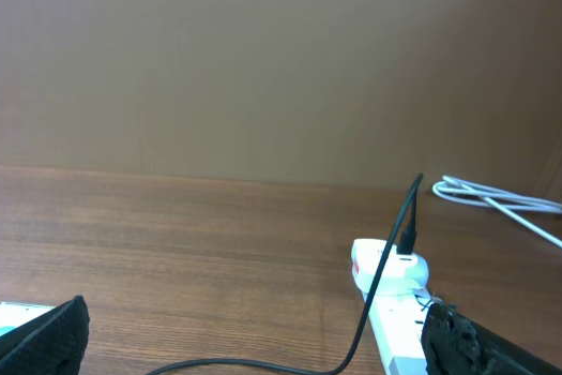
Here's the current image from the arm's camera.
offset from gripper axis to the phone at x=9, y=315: Left by 228 millimetres; down by 163 millimetres
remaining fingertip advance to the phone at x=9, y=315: 166 millimetres
